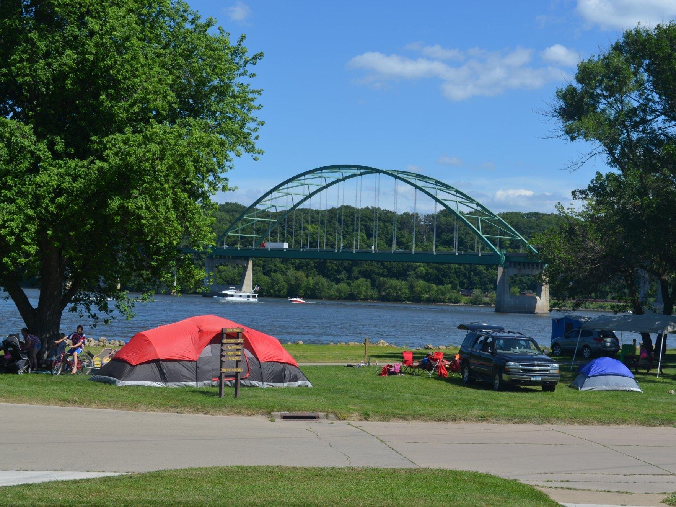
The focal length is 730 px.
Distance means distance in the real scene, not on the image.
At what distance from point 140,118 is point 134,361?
6100 mm

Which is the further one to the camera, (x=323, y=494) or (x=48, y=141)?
(x=48, y=141)

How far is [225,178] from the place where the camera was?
69.2 feet

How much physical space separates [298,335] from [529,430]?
3597 centimetres

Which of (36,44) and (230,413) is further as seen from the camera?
(36,44)

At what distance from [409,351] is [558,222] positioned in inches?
676

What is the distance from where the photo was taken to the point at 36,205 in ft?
52.8

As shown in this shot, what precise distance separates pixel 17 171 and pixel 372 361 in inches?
583

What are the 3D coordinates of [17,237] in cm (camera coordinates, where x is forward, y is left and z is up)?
(1618, 715, 37)

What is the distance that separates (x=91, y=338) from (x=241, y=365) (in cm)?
2154

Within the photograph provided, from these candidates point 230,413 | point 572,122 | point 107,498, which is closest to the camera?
point 107,498

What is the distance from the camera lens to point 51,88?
54.9ft

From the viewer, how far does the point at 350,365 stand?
2413cm

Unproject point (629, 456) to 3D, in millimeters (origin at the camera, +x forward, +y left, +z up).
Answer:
(10921, -4375, -3045)

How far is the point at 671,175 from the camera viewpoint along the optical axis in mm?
25008

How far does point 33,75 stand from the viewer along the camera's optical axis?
16.5 metres

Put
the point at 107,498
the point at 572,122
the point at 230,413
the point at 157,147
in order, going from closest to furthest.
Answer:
1. the point at 107,498
2. the point at 230,413
3. the point at 157,147
4. the point at 572,122

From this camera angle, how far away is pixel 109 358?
19.1 meters

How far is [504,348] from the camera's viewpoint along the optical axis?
761 inches

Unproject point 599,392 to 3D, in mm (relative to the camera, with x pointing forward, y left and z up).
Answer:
(18523, -6652, -3531)

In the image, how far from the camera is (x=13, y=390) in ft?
46.2

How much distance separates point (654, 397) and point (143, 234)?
12981mm

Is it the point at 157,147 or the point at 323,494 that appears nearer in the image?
the point at 323,494
